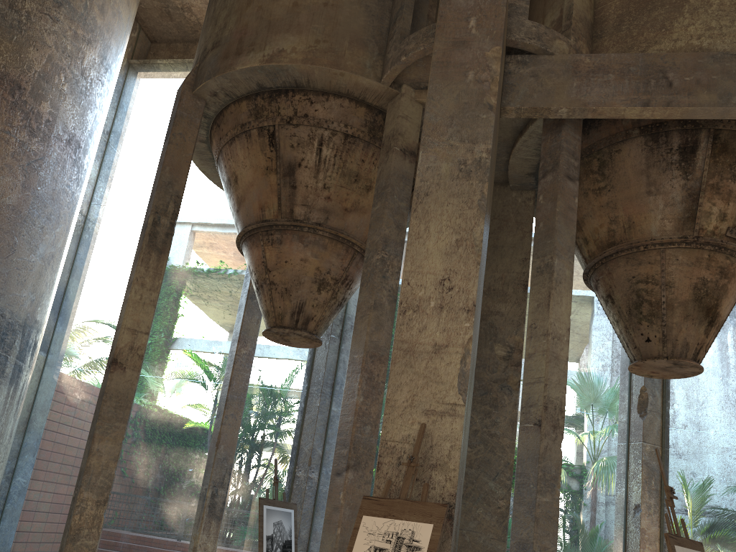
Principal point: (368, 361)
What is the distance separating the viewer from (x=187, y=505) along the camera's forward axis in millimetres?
36242

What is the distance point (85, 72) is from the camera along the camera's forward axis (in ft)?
32.3

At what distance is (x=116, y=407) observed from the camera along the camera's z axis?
7.02 meters

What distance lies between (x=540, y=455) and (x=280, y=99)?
523 centimetres

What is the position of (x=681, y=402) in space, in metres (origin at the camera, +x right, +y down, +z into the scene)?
(22.76, 3.01, 45.93)

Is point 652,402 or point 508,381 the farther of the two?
point 652,402

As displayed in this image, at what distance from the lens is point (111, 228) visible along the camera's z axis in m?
24.7

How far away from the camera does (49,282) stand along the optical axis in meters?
9.72

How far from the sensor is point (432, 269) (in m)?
5.22

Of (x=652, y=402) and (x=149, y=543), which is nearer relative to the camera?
(x=652, y=402)

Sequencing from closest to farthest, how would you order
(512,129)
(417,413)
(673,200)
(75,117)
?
(417,413), (673,200), (512,129), (75,117)

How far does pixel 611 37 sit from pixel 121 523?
35.6m

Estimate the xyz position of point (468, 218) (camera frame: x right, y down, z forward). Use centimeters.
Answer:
(85, -120, 529)

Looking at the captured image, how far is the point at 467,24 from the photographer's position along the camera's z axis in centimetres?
585

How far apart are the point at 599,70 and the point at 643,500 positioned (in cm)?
617

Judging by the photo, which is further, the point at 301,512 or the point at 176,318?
the point at 176,318

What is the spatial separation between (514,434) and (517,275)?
87.7 inches

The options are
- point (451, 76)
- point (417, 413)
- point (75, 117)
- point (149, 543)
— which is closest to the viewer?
point (417, 413)

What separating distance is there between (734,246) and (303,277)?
502cm

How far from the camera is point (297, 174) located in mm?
7887

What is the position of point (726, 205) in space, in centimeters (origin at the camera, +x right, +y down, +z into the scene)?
(394, -171, 694)

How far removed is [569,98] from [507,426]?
3.98m

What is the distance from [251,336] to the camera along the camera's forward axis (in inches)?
406
